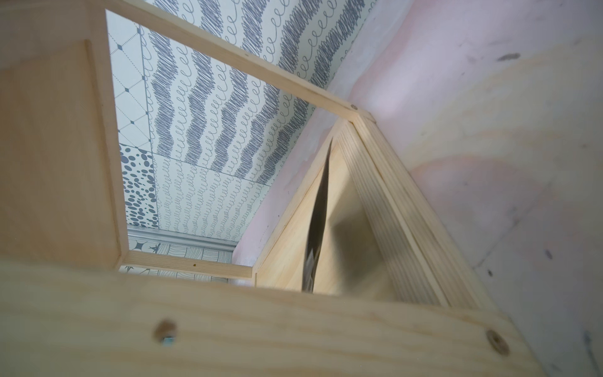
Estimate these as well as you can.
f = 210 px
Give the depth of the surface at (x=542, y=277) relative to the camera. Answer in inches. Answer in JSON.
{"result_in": 3.0}
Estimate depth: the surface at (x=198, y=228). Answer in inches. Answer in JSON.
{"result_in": 28.7}
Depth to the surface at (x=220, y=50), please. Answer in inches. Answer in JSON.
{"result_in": 5.7}
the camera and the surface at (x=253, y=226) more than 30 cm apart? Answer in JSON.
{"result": true}
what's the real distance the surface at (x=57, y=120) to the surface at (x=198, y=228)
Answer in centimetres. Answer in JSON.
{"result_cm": 65.2}
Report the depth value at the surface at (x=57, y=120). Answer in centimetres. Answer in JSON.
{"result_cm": 13.3}
